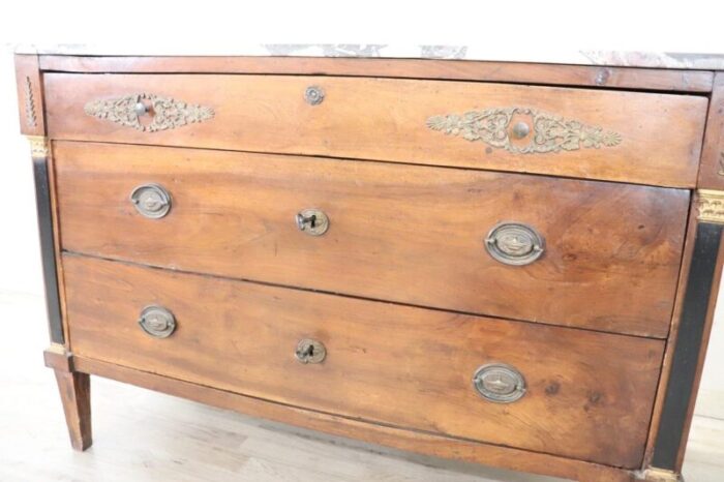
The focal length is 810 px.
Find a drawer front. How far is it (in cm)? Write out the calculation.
Position in the image: (395, 120)
Edge pixels: (49, 104), (700, 141)
Apparent size = sqrt((700 - 49)**2 + (141 - 104)**2) = 652 px
Actual size ~ 97.8 cm
Depth = focal length * actual size / apparent size = 810 * 97.8 / 652 = 121.5 cm
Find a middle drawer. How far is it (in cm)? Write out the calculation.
Position in the image: (390, 230)
Edge pixels: (59, 193), (674, 266)
Apparent size = sqrt((674 - 59)**2 + (266 - 193)**2) = 619 px
Actual size ~ 96.8 cm
Depth = focal length * actual size / apparent size = 810 * 96.8 / 619 = 126.7 cm
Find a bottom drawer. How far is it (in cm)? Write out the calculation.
Position in the image: (373, 358)
Edge pixels: (67, 304), (651, 408)
Apparent size = sqrt((651 - 67)**2 + (408 - 304)**2) = 593 px
Actual size ~ 97.7 cm
Depth = focal length * actual size / apparent size = 810 * 97.7 / 593 = 133.5 cm
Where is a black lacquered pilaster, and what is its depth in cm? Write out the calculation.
Position in the image: (687, 347)
Edge pixels: (664, 467), (712, 224)
Apparent size = sqrt((712 - 664)**2 + (467 - 224)**2) = 248 px
Actual size ~ 36.1 cm
Depth = focal length * actual size / apparent size = 810 * 36.1 / 248 = 117.9 cm
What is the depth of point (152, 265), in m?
1.433
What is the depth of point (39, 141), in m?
1.422
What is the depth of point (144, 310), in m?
1.457
